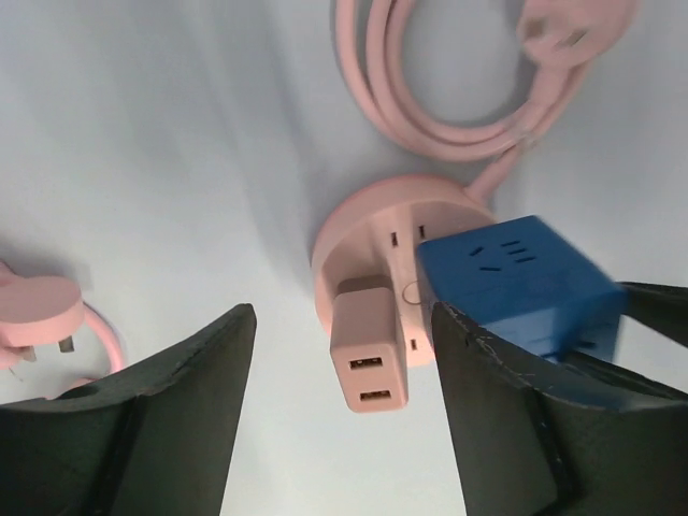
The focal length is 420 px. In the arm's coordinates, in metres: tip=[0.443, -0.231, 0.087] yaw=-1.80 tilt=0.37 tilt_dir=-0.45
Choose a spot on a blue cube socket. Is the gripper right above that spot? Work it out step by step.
Blue cube socket: at (512, 274)
Spot straight below the gripper: (334, 250)
Offset right in the picture ≈ 0.064 m
Offset up in the picture ≈ 0.008 m (measured in the arm's xy plane; from this camera angle, the point appears below the landing spot)
Picture right, in the arm's axes = (cos(yaw), sin(yaw)) = (cos(-1.80), sin(-1.80)) = (-0.227, -0.974)
Picture up, in the arm's axes = (-sin(yaw), cos(yaw)) = (0.974, -0.227)
Move = offset right · picture right + offset up · picture up = 0.064 · (-0.227, -0.974) + 0.008 · (0.974, -0.227) = (-0.007, -0.064) m
New position = tip + move = (0.443, -0.231) + (-0.007, -0.064) = (0.436, -0.295) m
Distance to move = √((-0.007)² + (-0.064)²) = 0.064 m
Lined up (within 0.02 m)? 0.064 ≥ 0.02, so no
